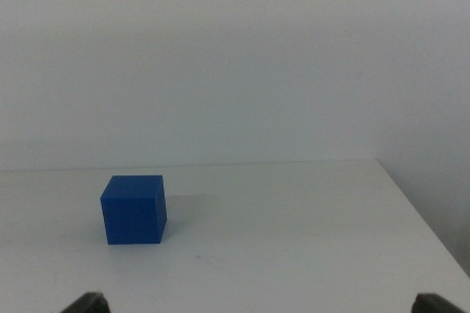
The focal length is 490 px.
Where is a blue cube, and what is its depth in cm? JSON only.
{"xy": [133, 204], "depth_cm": 45.5}
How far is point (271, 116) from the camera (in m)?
0.629
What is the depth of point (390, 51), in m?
0.594
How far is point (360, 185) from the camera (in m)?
0.582
